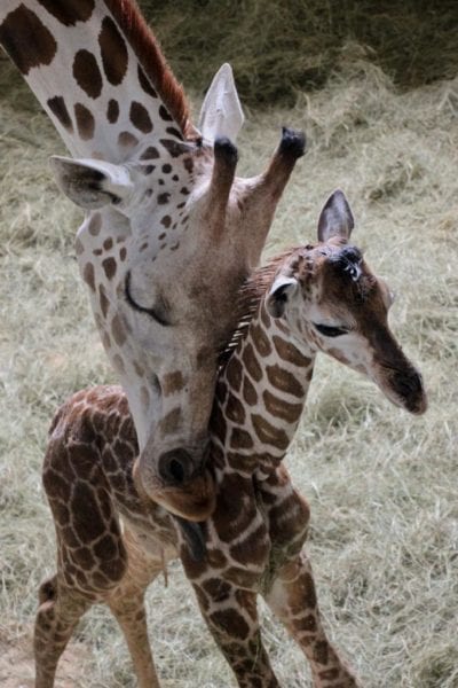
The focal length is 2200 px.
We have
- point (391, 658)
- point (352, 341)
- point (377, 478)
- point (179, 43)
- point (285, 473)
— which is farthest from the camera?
point (179, 43)

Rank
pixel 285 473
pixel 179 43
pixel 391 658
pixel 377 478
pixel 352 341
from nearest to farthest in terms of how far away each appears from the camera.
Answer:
pixel 352 341 < pixel 285 473 < pixel 391 658 < pixel 377 478 < pixel 179 43

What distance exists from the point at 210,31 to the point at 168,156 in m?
8.56

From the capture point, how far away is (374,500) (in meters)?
7.87

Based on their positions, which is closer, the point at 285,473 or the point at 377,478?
the point at 285,473

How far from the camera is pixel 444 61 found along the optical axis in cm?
1272

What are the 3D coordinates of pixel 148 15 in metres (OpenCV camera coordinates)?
(-0.52, -2.13, 14.27)

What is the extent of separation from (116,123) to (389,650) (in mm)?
2126

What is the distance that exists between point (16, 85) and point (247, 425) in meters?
8.69

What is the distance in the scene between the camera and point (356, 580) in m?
7.34

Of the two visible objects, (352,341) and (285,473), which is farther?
(285,473)

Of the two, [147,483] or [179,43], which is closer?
[147,483]

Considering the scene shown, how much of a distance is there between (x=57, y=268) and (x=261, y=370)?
19.5 feet

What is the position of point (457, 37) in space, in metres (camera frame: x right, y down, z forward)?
(1.35, -1.82, 13.02)

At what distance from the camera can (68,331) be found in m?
10.1

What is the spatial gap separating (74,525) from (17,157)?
6.64 metres

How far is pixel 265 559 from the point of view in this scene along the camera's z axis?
518cm

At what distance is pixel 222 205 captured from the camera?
4.87 m

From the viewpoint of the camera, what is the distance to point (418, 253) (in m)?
10.1

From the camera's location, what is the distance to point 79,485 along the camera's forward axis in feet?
19.6

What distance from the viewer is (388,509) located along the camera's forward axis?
25.4 feet

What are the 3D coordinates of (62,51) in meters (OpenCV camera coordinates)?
(-0.43, -0.76, 5.69)

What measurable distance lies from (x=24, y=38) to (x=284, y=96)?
7.18 m
